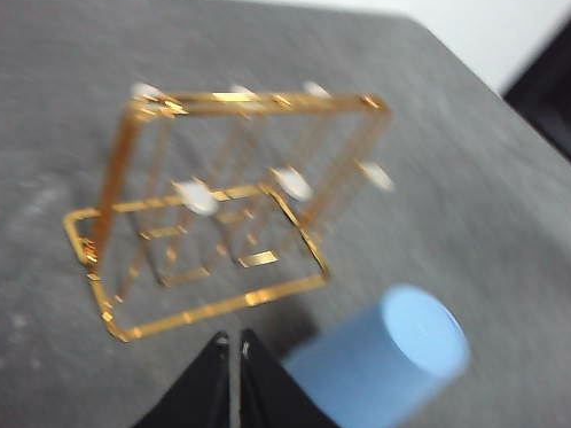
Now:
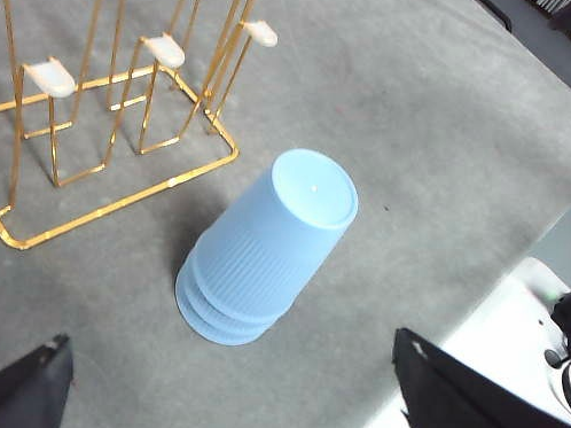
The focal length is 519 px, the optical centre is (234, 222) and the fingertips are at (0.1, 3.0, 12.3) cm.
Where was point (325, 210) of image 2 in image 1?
[435, 356]
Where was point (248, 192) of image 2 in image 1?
[348, 321]
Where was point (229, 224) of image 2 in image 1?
[330, 351]
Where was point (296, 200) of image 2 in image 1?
[408, 342]
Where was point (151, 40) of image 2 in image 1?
[281, 173]
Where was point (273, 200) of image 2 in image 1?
[382, 335]
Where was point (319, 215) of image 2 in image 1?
[430, 360]
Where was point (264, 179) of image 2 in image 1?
[371, 314]
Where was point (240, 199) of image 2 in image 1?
[339, 326]
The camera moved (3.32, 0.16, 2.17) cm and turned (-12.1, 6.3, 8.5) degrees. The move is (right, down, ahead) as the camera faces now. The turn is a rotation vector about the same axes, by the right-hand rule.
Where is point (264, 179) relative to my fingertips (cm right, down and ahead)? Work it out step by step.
In image 1: (371, 314)
Lens distortion: small
Without the rotation = (371, 314) rotated by (12.1, -6.3, -8.5) degrees = (314, 187)
Disparity in x = 314 - 264 = 50 px
Pixels from centre = 314 - 234 = 80 px
Depth = (focal length · move right - pixels from centre · move ahead) / disparity = (519 · 3.32 - 80 · 2.17) / 50 = (1723.08 - 173.6) / 50 = 1549.48 / 50 = 31.0 cm
Right of the camera = (x - centre x) · depth / focal length = (264 - 234) · 31.0 / 519 = 1.8 cm
Down from the camera = (y - centre y) · depth / focal length = (179 - 222) · 31.0 / 519 = -2.6 cm
Offset = (right, down, depth) - fingertips = (1.8, -2.6, 31.0) - (0.1, 3.0, 12.3) = (1.7, -5.6, 18.7) cm
Between the fingers? no
